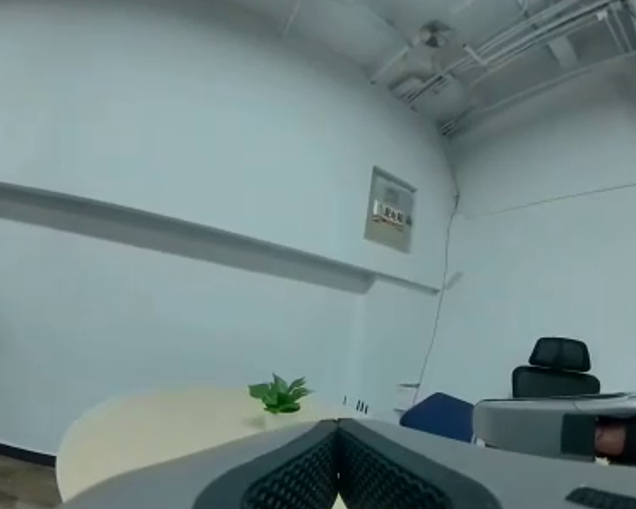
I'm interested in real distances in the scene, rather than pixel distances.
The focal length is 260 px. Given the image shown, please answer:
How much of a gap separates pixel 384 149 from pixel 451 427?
1.81 metres

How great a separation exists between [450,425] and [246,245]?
4.499 ft

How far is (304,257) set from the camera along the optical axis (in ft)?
5.24

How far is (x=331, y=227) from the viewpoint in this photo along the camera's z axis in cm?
155.7

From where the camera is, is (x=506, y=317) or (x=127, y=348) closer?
(x=127, y=348)

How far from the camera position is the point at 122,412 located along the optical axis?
0.56m

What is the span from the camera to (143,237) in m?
1.19

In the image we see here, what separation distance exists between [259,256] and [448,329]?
4.873 ft

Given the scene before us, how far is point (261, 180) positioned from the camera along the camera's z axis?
1384mm

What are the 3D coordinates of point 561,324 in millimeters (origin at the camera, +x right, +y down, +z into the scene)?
(1447, 363, 1140)

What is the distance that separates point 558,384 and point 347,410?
122.0cm

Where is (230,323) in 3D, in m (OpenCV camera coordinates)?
(-0.479, 0.364, 1.334)

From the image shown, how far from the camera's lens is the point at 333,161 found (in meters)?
1.62

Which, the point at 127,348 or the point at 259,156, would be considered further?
the point at 259,156

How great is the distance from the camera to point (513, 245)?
1573 mm

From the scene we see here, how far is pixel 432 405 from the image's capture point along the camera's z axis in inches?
41.45

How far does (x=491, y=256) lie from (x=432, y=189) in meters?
0.73

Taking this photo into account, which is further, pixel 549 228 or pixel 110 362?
pixel 549 228

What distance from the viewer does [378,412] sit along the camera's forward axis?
1.59 meters

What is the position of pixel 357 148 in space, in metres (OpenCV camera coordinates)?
(0.263, -0.732, 1.735)

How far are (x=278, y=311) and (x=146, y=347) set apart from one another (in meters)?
0.74

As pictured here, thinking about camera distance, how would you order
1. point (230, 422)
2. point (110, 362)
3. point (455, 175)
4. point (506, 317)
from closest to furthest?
point (230, 422), point (110, 362), point (506, 317), point (455, 175)

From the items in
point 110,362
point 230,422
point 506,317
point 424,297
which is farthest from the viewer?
point 424,297
